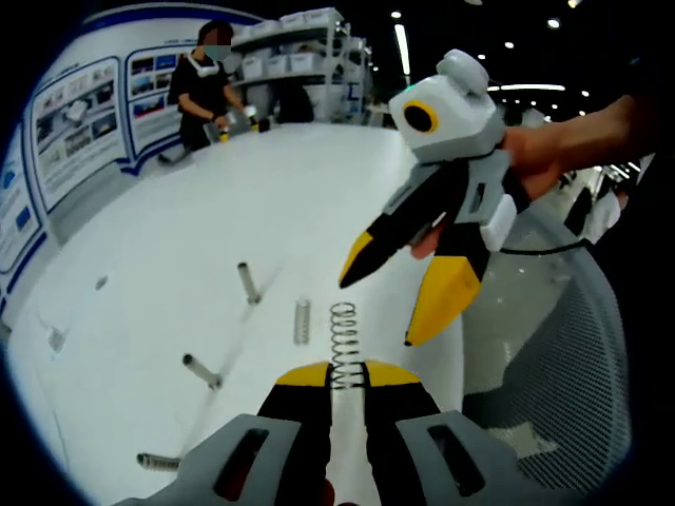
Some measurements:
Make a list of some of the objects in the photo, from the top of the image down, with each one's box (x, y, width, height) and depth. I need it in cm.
- metal cylindrical pin: [237, 262, 25, 43], 24.9 cm
- metal cylindrical pin: [182, 354, 39, 36], 16.3 cm

